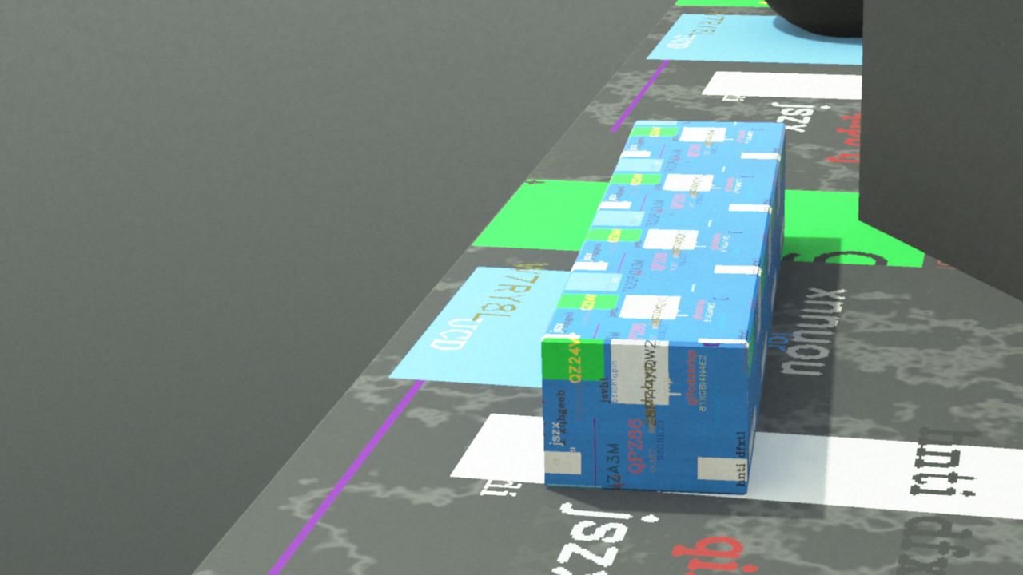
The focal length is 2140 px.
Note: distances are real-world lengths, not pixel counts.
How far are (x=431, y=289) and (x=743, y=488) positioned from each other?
8.710 ft

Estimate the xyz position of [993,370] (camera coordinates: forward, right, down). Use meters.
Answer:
(0.541, 0.122, 0.021)

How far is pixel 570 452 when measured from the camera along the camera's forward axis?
47.6cm

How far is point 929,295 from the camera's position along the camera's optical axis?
0.595 metres

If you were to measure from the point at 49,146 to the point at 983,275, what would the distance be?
11.493 feet

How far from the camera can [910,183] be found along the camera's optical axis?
633 millimetres

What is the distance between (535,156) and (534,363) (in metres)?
3.252

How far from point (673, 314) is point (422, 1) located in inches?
186.12

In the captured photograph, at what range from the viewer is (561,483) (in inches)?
18.86

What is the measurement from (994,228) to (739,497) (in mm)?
162

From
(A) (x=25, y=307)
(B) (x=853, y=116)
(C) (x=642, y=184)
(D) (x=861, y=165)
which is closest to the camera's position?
(C) (x=642, y=184)

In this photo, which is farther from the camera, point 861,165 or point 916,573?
point 861,165

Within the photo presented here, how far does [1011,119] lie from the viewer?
581mm

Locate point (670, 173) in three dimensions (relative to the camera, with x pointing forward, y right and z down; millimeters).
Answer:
(589, 44, -31)

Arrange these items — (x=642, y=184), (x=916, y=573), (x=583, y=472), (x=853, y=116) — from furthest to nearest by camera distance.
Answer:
(x=853, y=116) → (x=642, y=184) → (x=583, y=472) → (x=916, y=573)

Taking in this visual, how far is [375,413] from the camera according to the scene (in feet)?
1.723

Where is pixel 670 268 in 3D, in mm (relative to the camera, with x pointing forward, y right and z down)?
(511, 38, -4)

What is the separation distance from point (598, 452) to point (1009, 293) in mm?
172

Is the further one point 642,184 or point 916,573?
point 642,184

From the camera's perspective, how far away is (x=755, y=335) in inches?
19.36

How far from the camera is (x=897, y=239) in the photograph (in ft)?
2.114

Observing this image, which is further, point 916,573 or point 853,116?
point 853,116

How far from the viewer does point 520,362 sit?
555 mm
